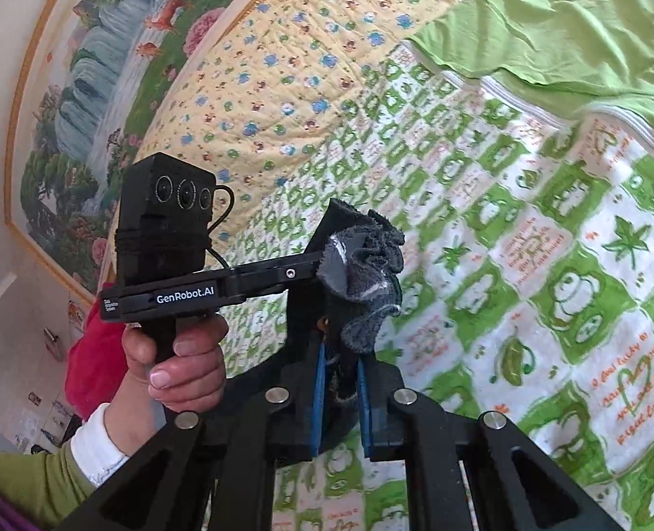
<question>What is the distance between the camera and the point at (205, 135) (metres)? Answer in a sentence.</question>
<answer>The point at (205, 135) sits about 0.617 m away.</answer>
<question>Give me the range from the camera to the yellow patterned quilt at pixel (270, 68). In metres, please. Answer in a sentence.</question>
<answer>It's roughly 0.556 m from the lens.</answer>
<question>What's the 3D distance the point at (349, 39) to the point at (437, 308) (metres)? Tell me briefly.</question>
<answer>Roughly 0.612 m.</answer>
